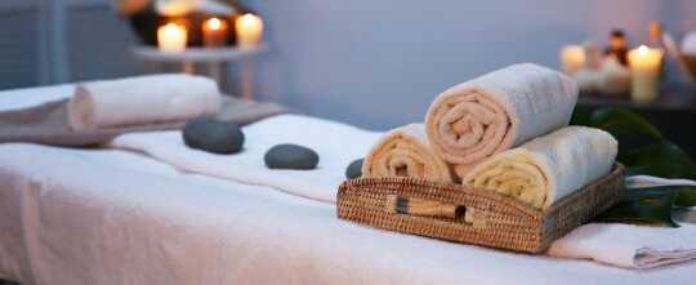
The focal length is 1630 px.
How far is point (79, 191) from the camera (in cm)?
258.4
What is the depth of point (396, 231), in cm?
230.1
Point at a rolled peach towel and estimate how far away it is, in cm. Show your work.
Position in the image: (142, 101)
Opposite edges: (68, 108), (219, 93)
Size in the image = sqrt((219 - 68)**2 + (108 - 93)**2) = 152 px
True size ~ 27.5 cm
Depth = focal length * true size / size in the image = 1630 * 27.5 / 152 = 294.9 cm
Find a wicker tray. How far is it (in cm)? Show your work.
Position in the image: (472, 210)
Opposite edges: (338, 208), (611, 205)
Size in the image = sqrt((611 - 338)**2 + (208 - 205)**2) = 273 px
True size ~ 37.8 cm
Depth = focal length * true size / size in the image = 1630 * 37.8 / 273 = 225.7 cm
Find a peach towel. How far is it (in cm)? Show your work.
Position in the image: (498, 112)
Opposite edges: (429, 138), (575, 84)
Size in the image = sqrt((575 - 429)**2 + (138 - 84)**2) = 156 px
True size ~ 21.5 cm
Depth = focal length * true size / size in the image = 1630 * 21.5 / 156 = 224.6 cm
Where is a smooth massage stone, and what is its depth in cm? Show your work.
Position in the image: (213, 136)
Opposite edges: (183, 130), (242, 141)
Size in the image = sqrt((242 - 183)**2 + (141 - 130)**2) = 60 px
True size ~ 10.3 cm
Depth = focal length * true size / size in the image = 1630 * 10.3 / 60 = 279.8 cm
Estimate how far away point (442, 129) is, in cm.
226.7
